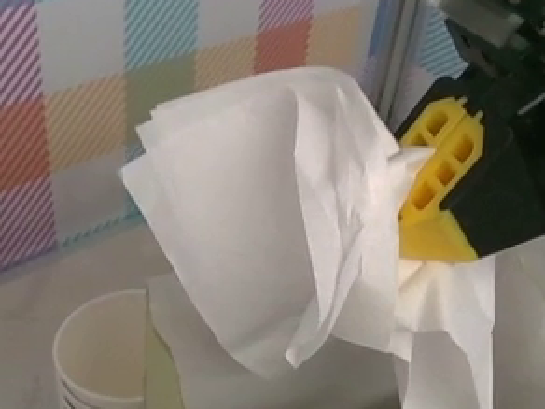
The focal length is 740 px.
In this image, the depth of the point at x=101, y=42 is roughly 682 mm.
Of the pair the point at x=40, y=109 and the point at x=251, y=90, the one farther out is the point at x=40, y=109.
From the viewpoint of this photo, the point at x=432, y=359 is 309 mm away.
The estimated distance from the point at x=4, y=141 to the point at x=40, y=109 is 43 mm.
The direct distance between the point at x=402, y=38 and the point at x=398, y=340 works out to 760 mm.
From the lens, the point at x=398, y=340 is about 291 mm away.
